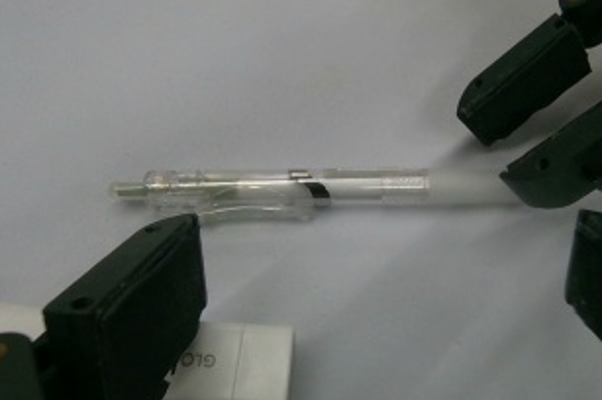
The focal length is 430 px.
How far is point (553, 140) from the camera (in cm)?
11.2
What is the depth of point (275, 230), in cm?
13.3
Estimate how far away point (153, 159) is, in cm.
14.4
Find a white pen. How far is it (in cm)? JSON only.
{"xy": [230, 195], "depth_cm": 13.5}
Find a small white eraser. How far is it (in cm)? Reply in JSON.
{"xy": [230, 377], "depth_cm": 9.4}
